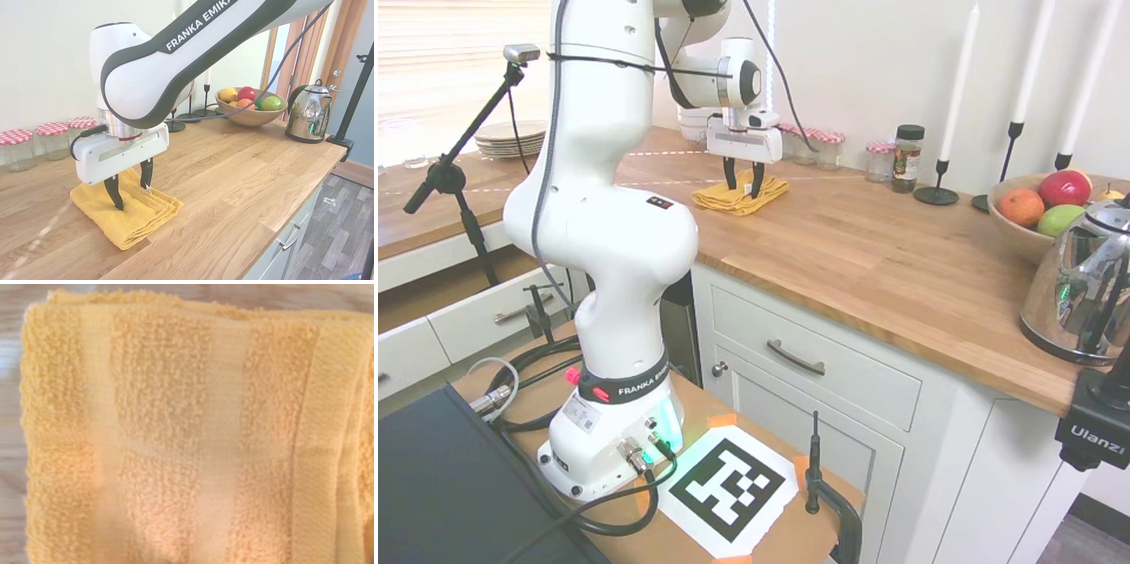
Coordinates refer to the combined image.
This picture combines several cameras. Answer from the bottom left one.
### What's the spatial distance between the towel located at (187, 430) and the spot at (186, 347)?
Roughly 3.6 centimetres.

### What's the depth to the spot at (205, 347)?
Roughly 15.3 centimetres.

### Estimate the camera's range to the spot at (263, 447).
Roughly 16.1 centimetres.

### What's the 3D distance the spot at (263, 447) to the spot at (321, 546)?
Straight line: 5.5 centimetres.

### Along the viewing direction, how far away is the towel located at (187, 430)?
Close to 15.6 centimetres.

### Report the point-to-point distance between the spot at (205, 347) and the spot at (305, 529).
The distance is about 9.7 centimetres.

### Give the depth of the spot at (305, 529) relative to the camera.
It's about 16.7 centimetres away.

